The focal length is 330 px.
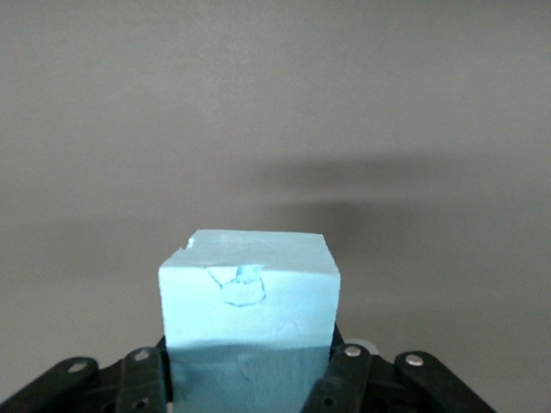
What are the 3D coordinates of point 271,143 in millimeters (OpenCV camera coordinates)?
(-7, -70, 350)

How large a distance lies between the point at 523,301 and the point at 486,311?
0.044 m

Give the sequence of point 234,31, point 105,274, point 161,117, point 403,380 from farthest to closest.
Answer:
point 105,274
point 161,117
point 234,31
point 403,380

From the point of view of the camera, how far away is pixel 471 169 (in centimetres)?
35.9

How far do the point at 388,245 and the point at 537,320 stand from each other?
223mm

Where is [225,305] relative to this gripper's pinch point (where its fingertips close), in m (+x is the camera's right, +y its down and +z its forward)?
(-0.008, -0.030, -0.052)

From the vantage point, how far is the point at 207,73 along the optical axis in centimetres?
33.0

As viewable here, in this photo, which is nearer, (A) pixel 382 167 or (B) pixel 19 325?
(A) pixel 382 167

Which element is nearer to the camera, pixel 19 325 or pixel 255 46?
pixel 255 46

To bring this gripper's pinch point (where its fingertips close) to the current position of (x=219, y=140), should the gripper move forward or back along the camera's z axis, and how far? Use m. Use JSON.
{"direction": "forward", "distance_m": 0.185}

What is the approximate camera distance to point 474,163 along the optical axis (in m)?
0.357

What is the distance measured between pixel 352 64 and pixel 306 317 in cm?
28.7

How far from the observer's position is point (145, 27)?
0.317 m

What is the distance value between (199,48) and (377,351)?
407 millimetres

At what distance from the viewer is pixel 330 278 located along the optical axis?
110mm

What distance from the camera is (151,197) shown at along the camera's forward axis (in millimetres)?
367

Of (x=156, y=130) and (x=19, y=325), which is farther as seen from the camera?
(x=19, y=325)

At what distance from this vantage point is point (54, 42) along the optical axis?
32.1 centimetres

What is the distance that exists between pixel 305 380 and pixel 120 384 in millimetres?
62

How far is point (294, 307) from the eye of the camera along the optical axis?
0.370 feet

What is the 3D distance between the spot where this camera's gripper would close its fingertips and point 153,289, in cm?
27.7

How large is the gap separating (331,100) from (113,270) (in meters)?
0.315

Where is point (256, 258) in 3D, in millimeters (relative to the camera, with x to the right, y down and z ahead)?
(-8, 17, 120)

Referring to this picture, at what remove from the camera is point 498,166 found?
358 millimetres

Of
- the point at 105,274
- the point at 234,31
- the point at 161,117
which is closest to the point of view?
the point at 234,31

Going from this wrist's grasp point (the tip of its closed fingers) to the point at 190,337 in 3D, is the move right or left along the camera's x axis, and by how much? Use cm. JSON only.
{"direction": "left", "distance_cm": 2.0}

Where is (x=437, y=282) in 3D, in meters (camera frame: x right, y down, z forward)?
(0.192, 0.087, 0.399)
